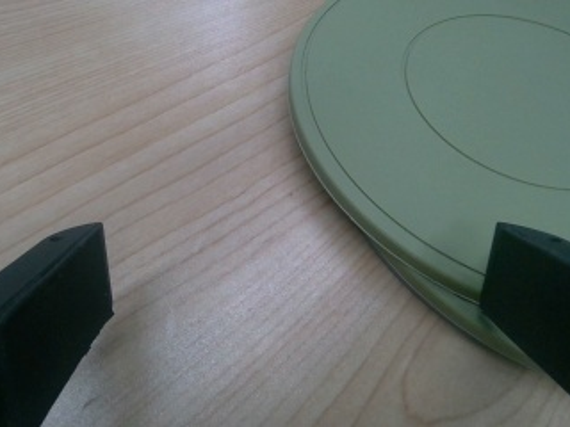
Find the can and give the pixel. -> no can in view
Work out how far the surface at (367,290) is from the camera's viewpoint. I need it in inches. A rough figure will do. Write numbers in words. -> five inches
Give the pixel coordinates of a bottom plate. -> (460,308)
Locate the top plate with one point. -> (480,114)
